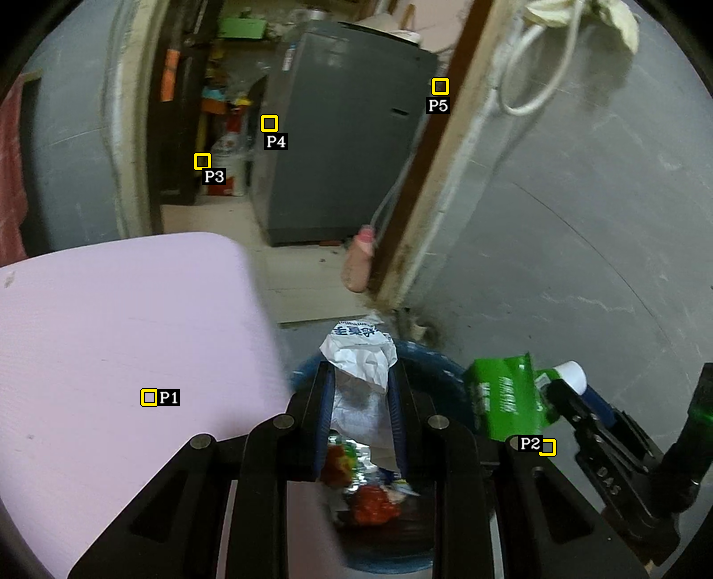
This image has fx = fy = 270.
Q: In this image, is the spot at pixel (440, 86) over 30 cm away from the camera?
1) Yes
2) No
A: 1
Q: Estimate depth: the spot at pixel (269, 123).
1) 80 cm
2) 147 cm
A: 1
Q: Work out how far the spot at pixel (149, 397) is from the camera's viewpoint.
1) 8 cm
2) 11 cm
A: 2
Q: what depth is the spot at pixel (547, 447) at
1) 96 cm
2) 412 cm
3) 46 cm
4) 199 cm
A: 3
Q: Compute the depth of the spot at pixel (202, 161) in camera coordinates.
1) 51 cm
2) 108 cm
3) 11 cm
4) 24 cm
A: 2
